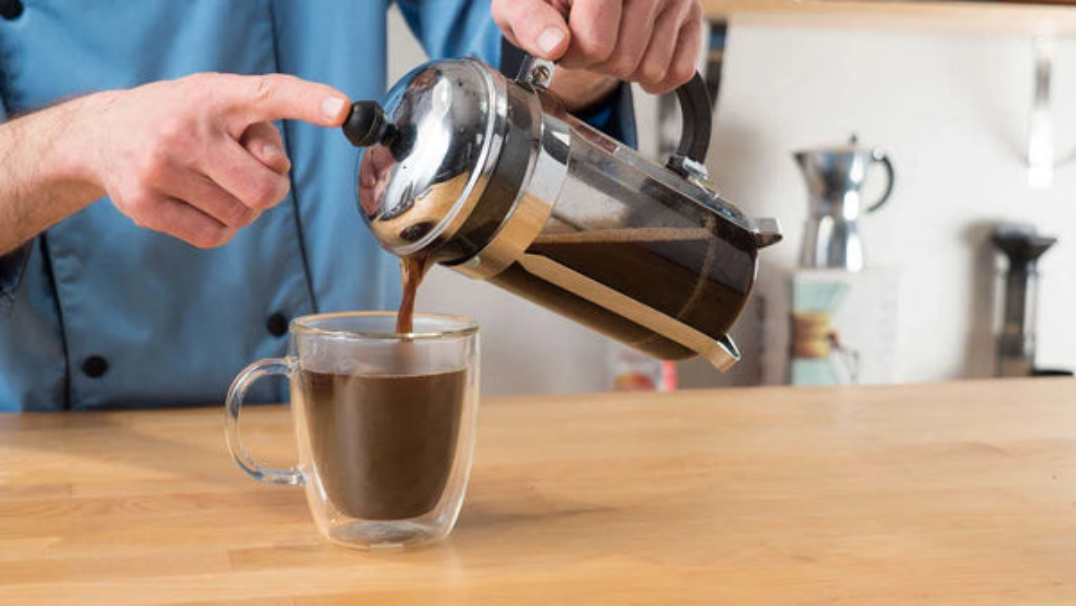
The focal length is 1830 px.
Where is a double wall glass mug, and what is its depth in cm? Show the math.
Location: (375, 424)
Edges: (357, 312), (393, 545)
Size in the image = sqrt((393 - 357)^2 + (545 - 312)^2) = 236 px
Actual size ≈ 11.9 cm
Distance = focal length * actual size / size in the image = 1830 * 11.9 / 236 = 92.3 cm
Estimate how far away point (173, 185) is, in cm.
97.1
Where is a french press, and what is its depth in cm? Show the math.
Location: (556, 207)
Edges: (352, 113), (750, 289)
Size in the image = sqrt((750 - 352)^2 + (289 - 113)^2) = 435 px
Actual size ≈ 22.2 cm
Distance = focal length * actual size / size in the image = 1830 * 22.2 / 435 = 93.4 cm
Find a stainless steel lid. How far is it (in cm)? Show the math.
Location: (427, 153)
Edges: (386, 248), (468, 60)
Size in the image = sqrt((468 - 386)^2 + (248 - 60)^2) = 205 px
Actual size ≈ 10.1 cm
Distance = focal length * actual size / size in the image = 1830 * 10.1 / 205 = 90.2 cm
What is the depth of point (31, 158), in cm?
110.5
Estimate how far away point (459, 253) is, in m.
0.925
